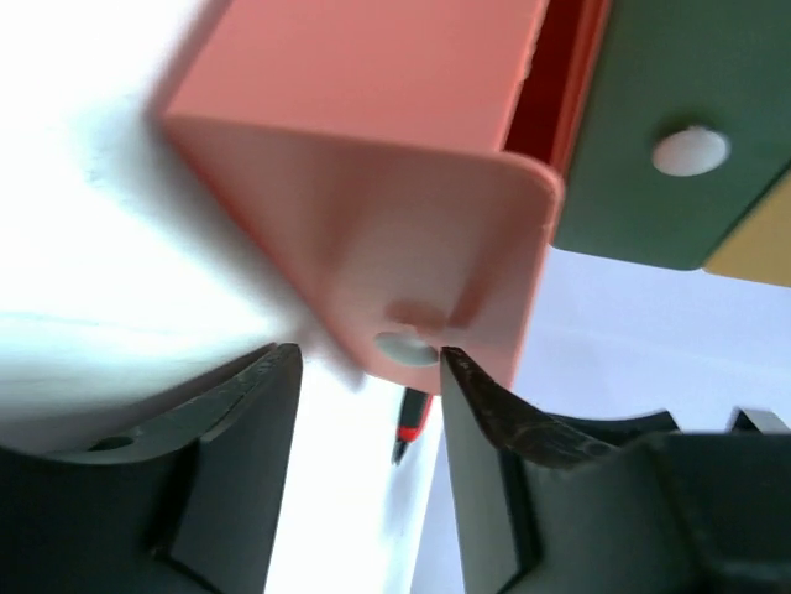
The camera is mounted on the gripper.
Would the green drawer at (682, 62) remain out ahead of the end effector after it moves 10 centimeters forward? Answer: No
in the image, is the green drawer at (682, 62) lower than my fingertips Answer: No.
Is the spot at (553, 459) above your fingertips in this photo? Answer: No.
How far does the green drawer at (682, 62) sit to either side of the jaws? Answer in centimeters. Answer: 9.1 centimeters right or so.
